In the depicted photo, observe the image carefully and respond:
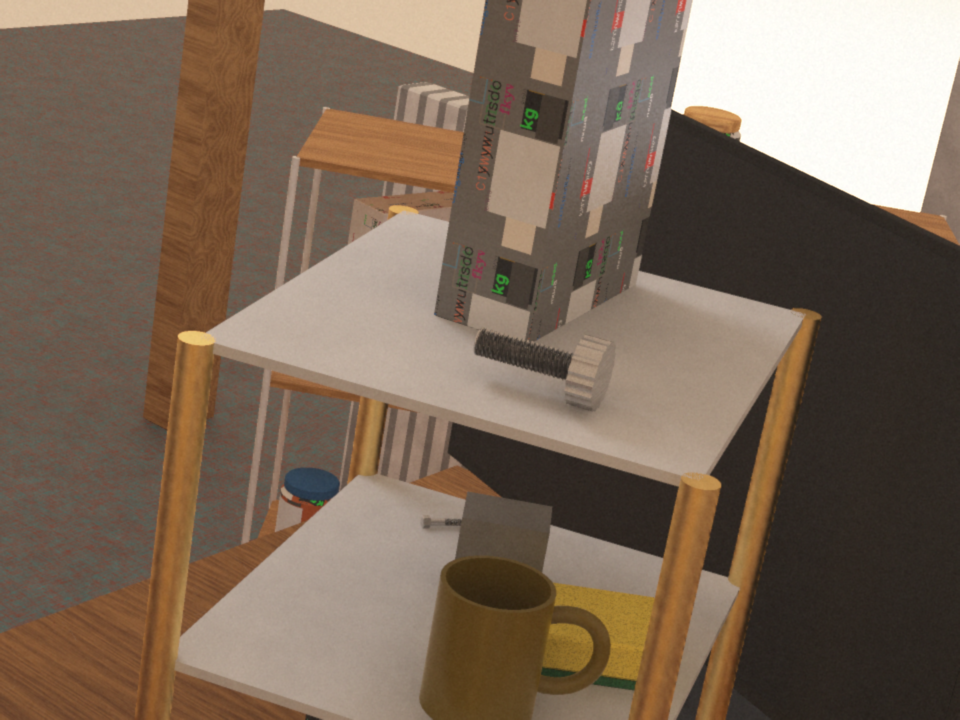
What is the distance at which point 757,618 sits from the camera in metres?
1.397

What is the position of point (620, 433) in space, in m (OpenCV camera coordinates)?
(0.072, 0.038, 1.000)

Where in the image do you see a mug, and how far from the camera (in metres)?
(499, 644), 1.051 metres

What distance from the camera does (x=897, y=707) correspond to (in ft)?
4.213

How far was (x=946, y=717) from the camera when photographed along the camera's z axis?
1248 millimetres

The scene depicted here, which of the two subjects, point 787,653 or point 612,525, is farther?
point 612,525

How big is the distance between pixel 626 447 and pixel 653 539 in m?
0.522

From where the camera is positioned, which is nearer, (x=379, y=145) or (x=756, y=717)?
(x=756, y=717)

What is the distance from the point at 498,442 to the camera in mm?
1669

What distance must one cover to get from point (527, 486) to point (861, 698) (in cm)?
40.9

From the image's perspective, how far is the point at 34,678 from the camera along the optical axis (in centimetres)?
142.3

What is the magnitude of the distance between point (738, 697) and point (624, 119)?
59.8cm

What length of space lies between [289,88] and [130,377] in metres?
2.587

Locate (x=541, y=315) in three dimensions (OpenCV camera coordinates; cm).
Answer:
(3.5, -2.5, 110.3)

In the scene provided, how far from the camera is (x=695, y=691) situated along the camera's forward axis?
154.3 centimetres

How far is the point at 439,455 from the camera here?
3.339 meters

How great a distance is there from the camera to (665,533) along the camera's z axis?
148.1cm

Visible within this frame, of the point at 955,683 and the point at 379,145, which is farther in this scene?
the point at 379,145
